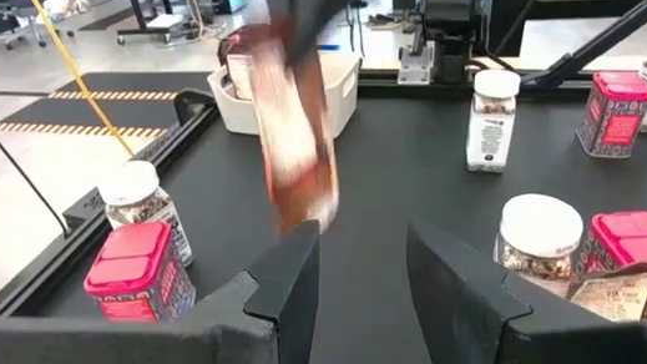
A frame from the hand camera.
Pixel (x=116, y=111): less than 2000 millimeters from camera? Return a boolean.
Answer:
False
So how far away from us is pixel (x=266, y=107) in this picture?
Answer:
Around 7.9 inches.
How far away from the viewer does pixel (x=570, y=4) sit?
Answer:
Around 33.1 inches.
